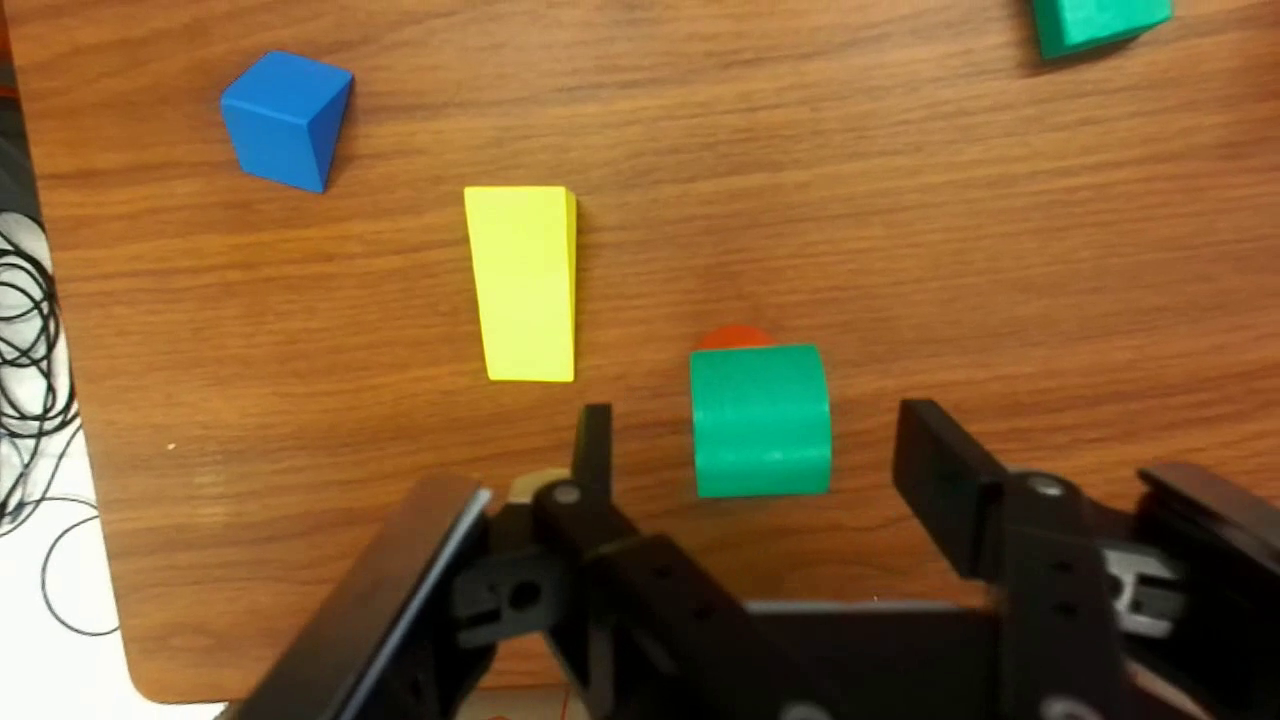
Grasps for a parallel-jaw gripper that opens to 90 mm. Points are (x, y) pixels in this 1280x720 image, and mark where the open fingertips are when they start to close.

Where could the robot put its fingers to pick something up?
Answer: [[452, 277], [608, 282]]

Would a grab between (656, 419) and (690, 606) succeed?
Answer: No

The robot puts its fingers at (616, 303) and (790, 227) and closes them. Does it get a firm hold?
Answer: No

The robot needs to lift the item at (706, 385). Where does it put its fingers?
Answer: [[658, 413], [854, 401]]

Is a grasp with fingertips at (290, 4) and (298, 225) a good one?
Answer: No

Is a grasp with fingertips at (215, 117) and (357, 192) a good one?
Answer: Yes

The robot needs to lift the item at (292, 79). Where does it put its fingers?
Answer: [[194, 119], [397, 114]]

